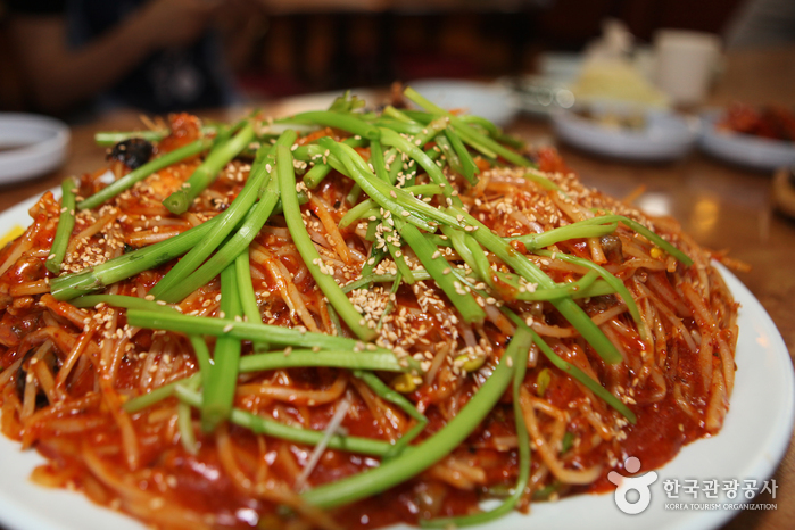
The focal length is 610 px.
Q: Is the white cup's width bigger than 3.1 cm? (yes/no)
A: Yes.
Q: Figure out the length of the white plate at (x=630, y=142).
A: Probably 11.2 cm.
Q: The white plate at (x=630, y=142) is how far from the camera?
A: Around 47.6 cm.
